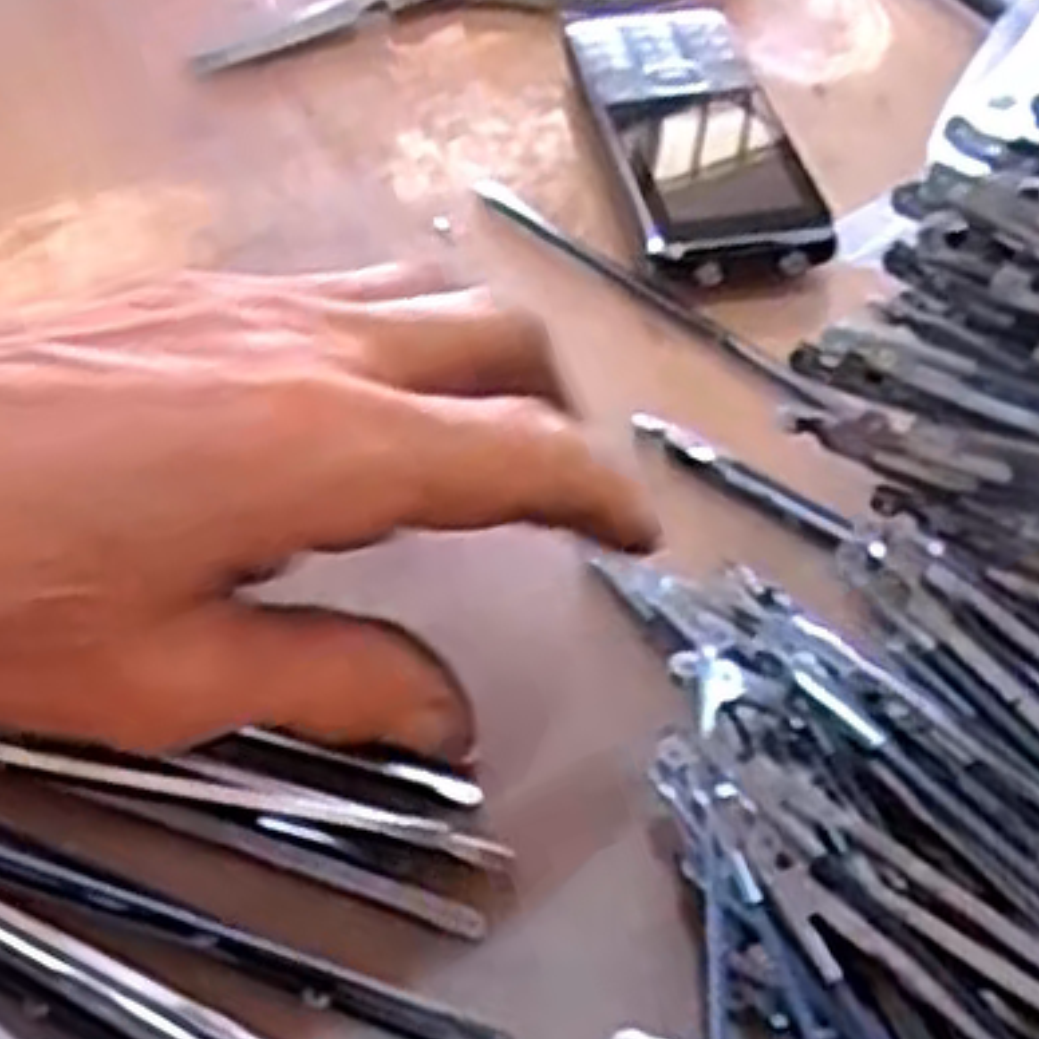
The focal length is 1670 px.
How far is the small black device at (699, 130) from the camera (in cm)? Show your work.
Edges: (650, 10), (754, 280)
Physical size: about 8.3 cm
Size in the image = sqrt((754 - 650)^2 + (280 - 10)^2) = 289 px
Depth = focal length * physical size / size in the image = 1670 * 8.3 / 289 = 48.0 cm
